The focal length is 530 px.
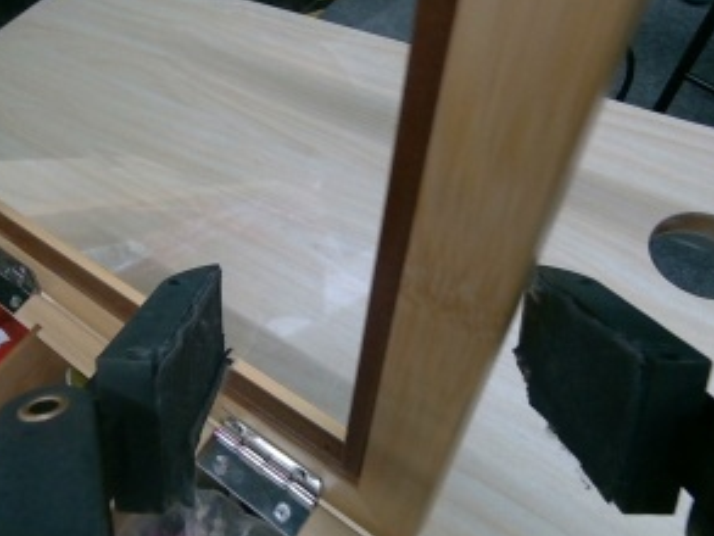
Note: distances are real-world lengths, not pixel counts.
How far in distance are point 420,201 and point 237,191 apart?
0.25 m

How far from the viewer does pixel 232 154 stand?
1.075 ft

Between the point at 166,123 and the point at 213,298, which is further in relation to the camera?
the point at 166,123

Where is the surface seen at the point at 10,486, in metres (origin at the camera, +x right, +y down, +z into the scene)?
(-0.034, 0.022, 0.050)

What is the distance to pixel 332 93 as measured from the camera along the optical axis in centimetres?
34.8

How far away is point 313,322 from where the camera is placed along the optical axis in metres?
0.26

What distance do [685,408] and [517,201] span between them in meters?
0.03

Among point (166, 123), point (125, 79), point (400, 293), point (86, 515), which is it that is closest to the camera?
point (86, 515)

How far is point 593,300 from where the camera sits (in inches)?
3.33

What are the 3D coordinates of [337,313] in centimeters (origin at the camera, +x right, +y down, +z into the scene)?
(-1.0, 2.2, 26.2)

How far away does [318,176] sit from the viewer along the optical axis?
0.31 metres

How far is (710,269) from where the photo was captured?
263mm

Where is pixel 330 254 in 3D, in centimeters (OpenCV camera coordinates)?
(-1.4, -0.7, 28.1)

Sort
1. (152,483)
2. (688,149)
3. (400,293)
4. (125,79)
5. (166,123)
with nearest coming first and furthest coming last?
(152,483)
(400,293)
(688,149)
(166,123)
(125,79)

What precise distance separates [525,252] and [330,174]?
24.5cm

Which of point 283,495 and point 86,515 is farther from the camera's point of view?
point 283,495

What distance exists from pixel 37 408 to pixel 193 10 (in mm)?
431

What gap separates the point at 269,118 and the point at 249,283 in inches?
4.92

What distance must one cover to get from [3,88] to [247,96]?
0.669ft

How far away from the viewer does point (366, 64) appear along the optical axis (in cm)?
36.0

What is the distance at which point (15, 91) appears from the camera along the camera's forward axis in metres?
0.39

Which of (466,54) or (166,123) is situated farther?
(166,123)

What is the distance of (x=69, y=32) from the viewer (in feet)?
1.39
